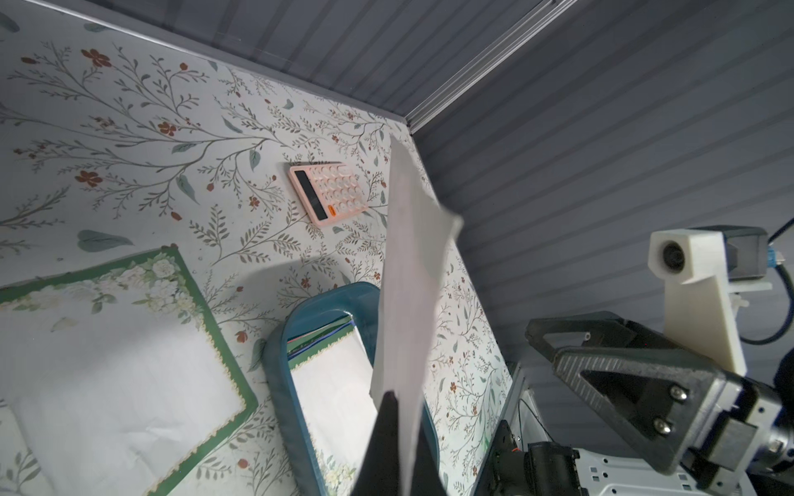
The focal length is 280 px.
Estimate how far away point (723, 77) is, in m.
0.50
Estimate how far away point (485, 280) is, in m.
0.80
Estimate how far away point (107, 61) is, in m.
0.28
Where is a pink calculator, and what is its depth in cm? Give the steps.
Pixel: (326, 184)
Endpoints: (316, 165), (343, 219)
Size in pixels = √((343 - 316)² + (219 - 165)²) = 60 px
Physical size ≈ 8.9 cm
Depth = focal length · physical size / size in pixels = 280 · 8.9 / 60 = 41.5 cm
